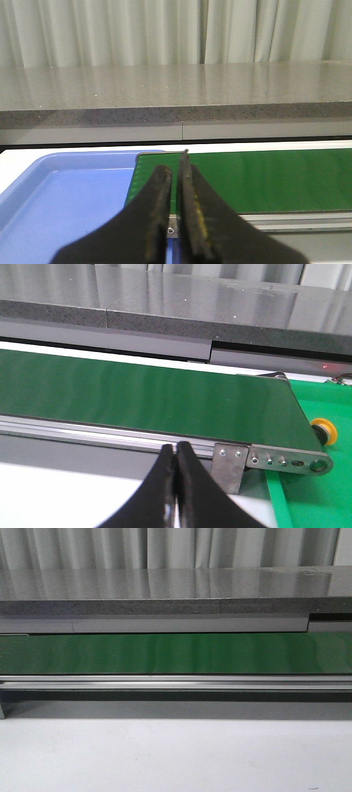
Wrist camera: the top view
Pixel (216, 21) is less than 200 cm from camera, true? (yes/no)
yes
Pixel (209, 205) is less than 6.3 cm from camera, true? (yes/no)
no
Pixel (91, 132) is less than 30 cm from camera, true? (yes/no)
no
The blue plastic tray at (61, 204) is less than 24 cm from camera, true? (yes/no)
no
